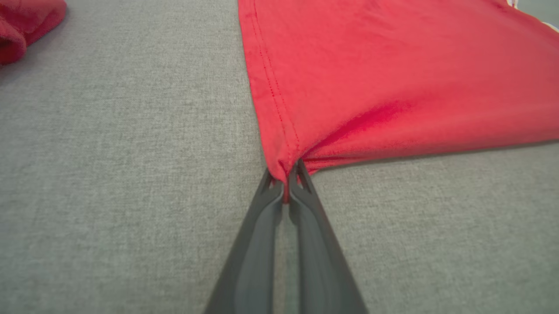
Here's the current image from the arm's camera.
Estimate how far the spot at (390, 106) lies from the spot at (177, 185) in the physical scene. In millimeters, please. About 134 millimeters
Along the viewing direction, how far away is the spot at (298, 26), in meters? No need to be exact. About 0.18 meters
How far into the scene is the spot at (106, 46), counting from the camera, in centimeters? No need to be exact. About 16 centimeters
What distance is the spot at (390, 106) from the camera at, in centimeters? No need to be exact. About 14 centimeters
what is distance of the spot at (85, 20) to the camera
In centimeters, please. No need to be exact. About 18 centimeters
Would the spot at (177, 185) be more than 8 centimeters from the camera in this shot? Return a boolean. True
